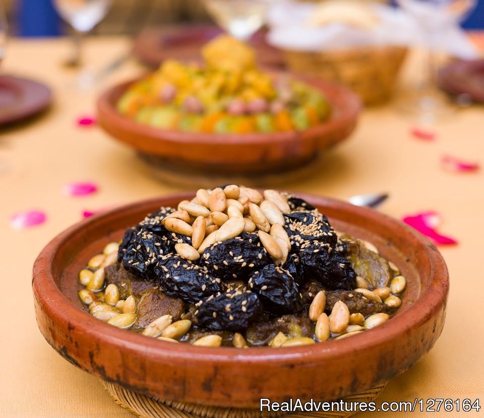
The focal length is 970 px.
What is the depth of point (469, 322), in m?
0.800
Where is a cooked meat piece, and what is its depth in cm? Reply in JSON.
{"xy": [354, 303], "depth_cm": 70.2}
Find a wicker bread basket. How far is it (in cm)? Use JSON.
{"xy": [354, 69], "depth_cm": 134.2}
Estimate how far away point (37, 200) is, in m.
1.066
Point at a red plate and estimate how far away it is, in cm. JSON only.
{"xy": [193, 45], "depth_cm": 171.1}
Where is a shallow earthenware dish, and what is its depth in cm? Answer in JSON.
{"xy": [238, 363], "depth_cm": 60.9}
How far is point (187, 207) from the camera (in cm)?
75.7
